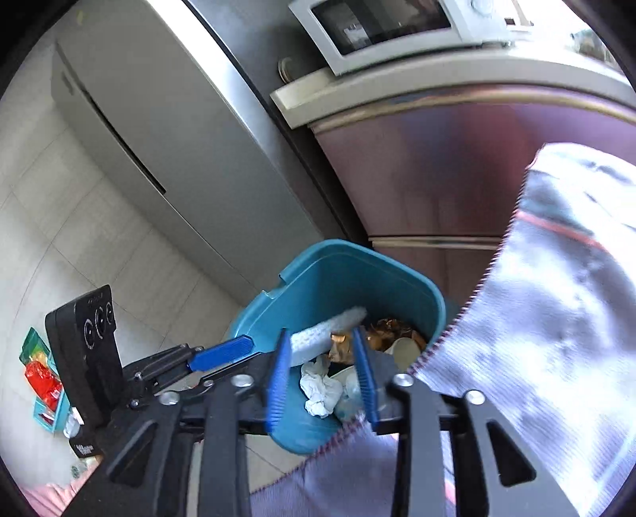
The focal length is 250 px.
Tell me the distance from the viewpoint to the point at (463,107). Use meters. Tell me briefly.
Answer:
Approximately 0.261 m.
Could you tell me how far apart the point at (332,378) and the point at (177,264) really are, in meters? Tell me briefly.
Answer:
Looks like 1.173 m.
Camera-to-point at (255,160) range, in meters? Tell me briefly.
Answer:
Its depth is about 0.435 m.
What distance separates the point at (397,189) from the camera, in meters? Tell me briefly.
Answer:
Depth: 0.469 m.
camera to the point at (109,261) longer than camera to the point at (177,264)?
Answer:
no
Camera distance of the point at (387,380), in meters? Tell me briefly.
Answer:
Somewhere near 0.081 m.
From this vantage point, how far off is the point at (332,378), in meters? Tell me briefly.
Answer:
It's about 0.328 m away.
